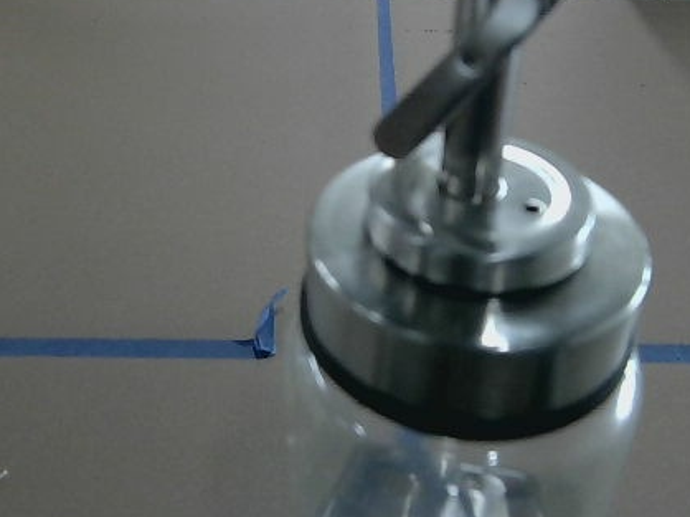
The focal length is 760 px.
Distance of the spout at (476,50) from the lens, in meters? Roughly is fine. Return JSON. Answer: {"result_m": 0.13}
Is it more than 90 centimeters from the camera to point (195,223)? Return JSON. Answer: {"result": false}
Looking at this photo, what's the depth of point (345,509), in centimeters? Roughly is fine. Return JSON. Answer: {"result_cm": 20}
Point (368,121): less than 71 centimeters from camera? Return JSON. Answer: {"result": true}
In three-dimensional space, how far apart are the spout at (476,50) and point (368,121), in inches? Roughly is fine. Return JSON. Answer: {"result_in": 13}
